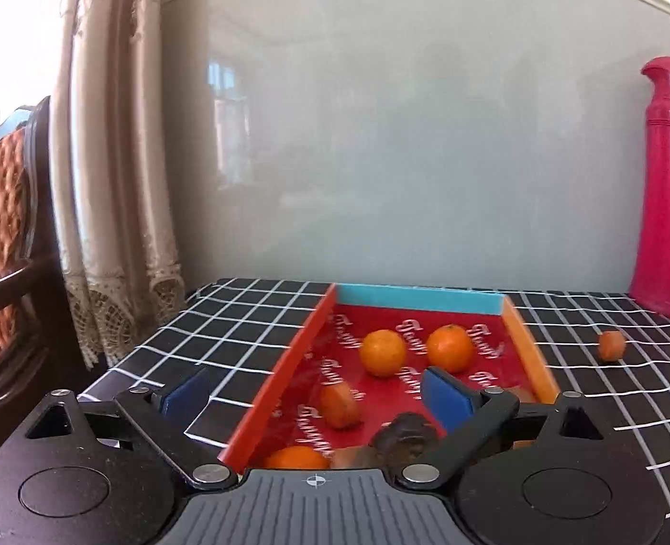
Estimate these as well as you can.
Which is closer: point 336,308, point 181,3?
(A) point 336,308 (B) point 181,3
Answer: A
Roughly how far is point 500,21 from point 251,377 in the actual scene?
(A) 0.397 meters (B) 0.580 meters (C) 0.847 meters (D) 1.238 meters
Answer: B
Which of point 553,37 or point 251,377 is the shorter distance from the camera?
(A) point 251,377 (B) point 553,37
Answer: A
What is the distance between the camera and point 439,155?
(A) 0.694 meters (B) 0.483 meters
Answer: B
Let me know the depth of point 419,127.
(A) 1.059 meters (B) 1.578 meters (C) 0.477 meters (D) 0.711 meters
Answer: C
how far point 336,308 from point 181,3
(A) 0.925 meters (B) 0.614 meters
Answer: B
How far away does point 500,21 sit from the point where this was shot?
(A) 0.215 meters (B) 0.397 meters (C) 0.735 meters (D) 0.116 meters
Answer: B
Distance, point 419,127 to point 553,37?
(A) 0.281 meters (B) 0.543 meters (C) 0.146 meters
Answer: A
